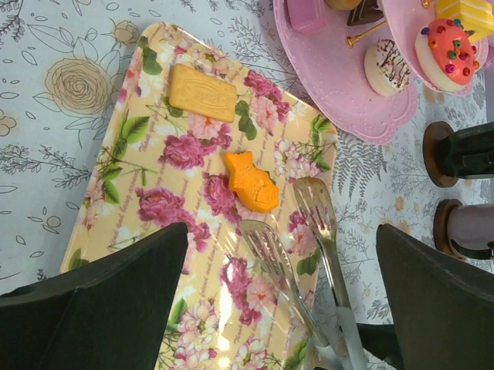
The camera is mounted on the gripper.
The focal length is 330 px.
1. To reach the yellow cake near <475, 15>, which way would the floral tray near <159, 180> need to slide across the image, right or left?
right
2. Is the black mug farther from or closer to the camera than the orange fish-shaped cake near <255, 188>? State which.
farther
3. depth check: moving the black mug to the yellow biscuit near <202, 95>, does it go closer to the camera or farther from it?
closer
4. Which way across the photo must the black mug be dragged so that it reaches the floral tray near <159, 180>? Answer right or left.
left
5. Left or right: which way does the orange fish-shaped cake near <255, 188> travel to reach the black mug in this shot?
right
6. Which way along the image's horizontal axis does the yellow cake near <475, 15> need to go to meet the yellow biscuit? Reply with left or right.
left
7. If a person carried the floral tray near <159, 180> to the black mug, would they be moving it farther from the camera or closer to the camera?
farther
8. Does the yellow cake near <475, 15> need to move down or up in the image so that it reaches the yellow biscuit?
down
